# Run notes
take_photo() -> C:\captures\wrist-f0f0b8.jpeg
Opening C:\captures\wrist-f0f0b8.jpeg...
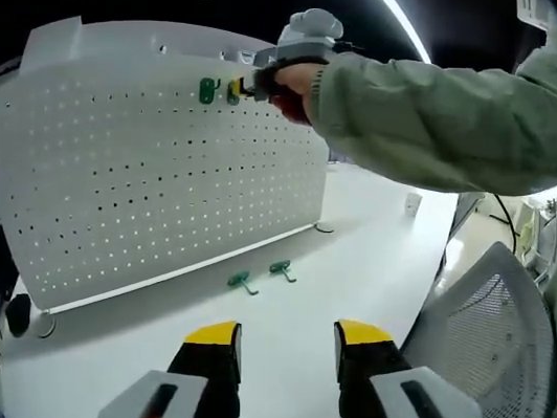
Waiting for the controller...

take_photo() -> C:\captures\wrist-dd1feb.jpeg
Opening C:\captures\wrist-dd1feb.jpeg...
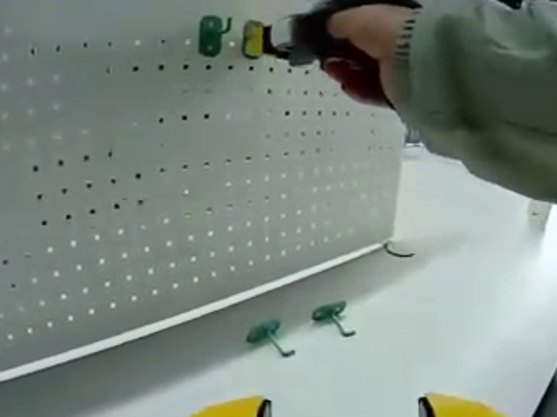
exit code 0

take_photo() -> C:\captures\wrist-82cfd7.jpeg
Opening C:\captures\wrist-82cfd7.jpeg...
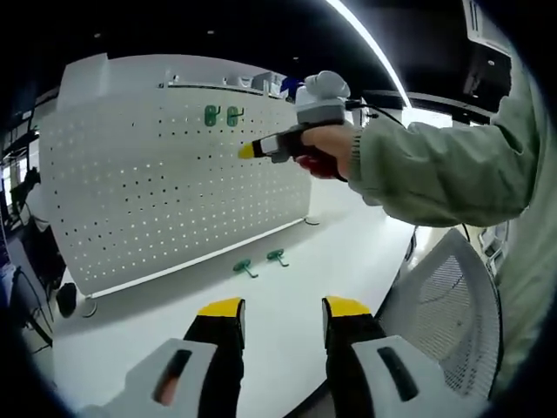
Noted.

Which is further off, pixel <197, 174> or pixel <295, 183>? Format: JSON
{"value": "pixel <295, 183>"}
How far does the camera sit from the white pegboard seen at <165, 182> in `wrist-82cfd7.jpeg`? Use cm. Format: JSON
{"value_cm": 28.8}
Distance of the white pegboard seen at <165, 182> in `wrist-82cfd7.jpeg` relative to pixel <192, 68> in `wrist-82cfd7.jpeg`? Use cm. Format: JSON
{"value_cm": 293.6}
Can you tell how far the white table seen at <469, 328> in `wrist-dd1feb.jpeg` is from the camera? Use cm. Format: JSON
{"value_cm": 36.6}
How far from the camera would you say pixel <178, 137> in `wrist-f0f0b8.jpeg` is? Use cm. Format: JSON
{"value_cm": 30.0}
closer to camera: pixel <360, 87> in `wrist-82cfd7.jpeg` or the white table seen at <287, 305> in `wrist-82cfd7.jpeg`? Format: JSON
{"value": "white table seen at <287, 305> in `wrist-82cfd7.jpeg`"}
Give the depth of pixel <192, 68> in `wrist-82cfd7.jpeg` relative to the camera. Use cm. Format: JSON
{"value_cm": 191.9}
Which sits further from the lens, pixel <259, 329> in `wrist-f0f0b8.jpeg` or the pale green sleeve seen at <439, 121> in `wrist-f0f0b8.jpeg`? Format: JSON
{"value": "pixel <259, 329> in `wrist-f0f0b8.jpeg`"}
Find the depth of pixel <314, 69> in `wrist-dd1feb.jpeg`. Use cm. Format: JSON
{"value_cm": 41.3}
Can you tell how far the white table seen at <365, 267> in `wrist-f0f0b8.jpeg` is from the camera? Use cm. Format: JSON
{"value_cm": 43.1}
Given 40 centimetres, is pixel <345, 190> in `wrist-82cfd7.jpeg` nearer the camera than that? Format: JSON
{"value": false}
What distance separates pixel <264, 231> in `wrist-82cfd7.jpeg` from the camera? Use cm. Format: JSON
{"value_cm": 51.4}
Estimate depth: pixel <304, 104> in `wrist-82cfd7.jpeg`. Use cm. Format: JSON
{"value_cm": 21.4}
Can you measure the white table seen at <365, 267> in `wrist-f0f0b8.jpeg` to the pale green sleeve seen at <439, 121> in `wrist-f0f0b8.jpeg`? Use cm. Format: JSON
{"value_cm": 36.4}
